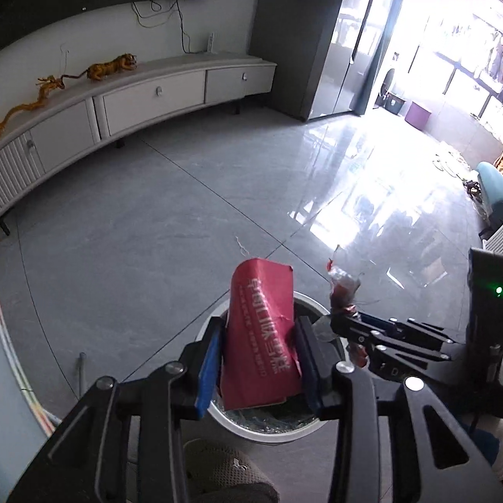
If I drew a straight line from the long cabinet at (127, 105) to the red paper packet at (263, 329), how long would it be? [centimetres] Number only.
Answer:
115.3
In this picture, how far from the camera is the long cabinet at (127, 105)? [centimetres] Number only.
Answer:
77.1
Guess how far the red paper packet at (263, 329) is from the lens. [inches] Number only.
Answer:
3.9
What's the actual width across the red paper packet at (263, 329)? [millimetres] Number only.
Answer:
31
